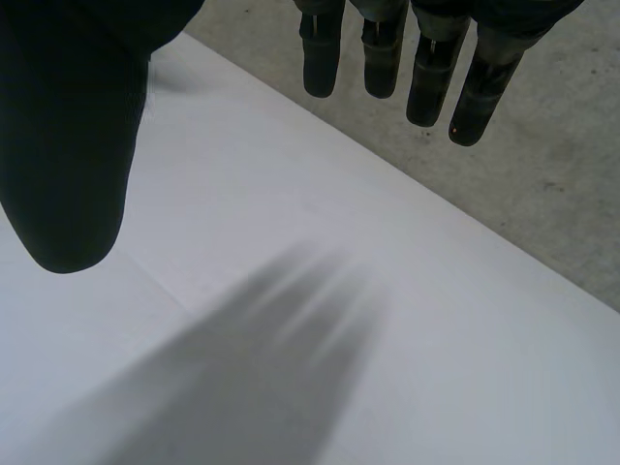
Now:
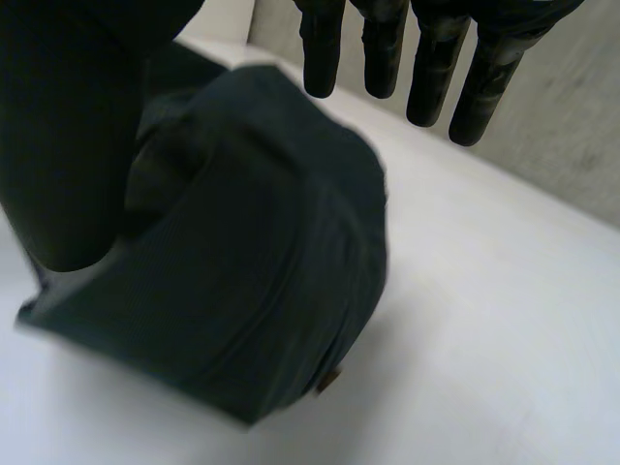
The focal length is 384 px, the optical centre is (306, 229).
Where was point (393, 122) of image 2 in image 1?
[258, 87]
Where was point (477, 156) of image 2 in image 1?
[335, 127]
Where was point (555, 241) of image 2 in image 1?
[389, 207]
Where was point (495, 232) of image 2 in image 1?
[334, 196]
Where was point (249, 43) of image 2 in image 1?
out of view
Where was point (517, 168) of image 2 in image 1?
[369, 140]
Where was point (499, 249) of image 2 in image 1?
[334, 211]
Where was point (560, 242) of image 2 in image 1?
[393, 208]
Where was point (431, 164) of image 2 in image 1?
[287, 130]
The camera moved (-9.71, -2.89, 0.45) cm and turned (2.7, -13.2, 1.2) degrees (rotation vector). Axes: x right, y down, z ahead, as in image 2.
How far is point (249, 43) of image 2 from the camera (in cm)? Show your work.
Same point in image 1: out of view, so can't triangulate
Depth by eye ≈ 95.8 cm
